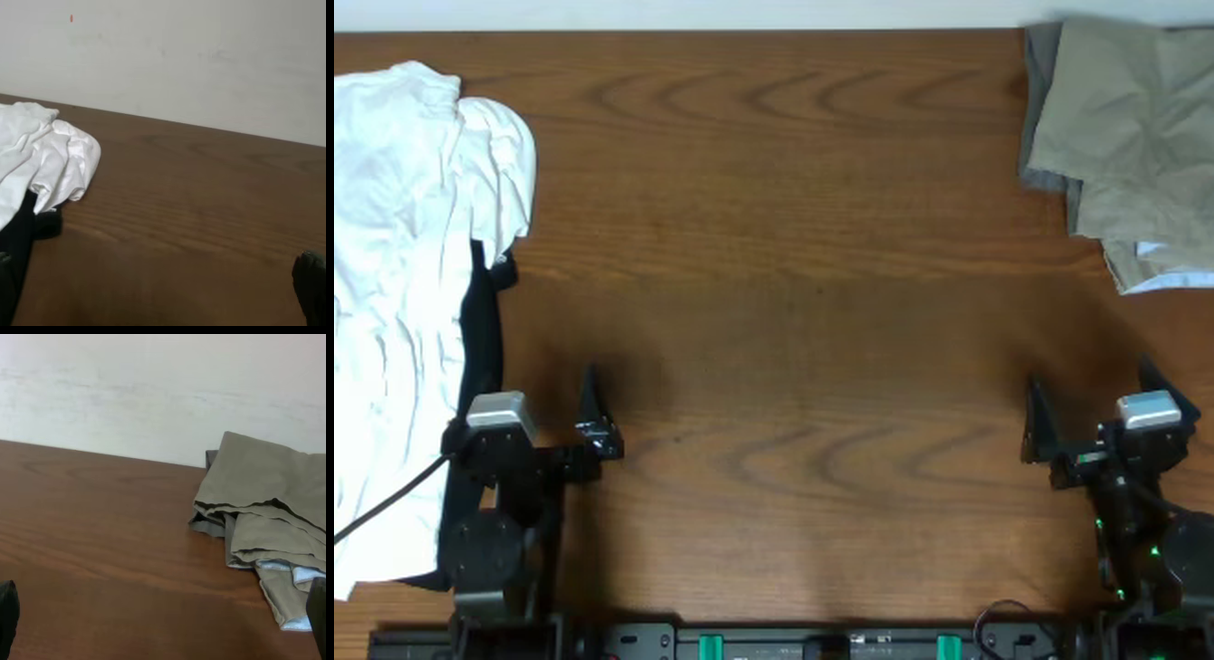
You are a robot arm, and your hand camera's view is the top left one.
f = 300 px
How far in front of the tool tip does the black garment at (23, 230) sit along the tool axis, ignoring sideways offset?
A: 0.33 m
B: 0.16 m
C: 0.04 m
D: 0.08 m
B: 0.16 m
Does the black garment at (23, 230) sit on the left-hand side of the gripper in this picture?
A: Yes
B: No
A: Yes
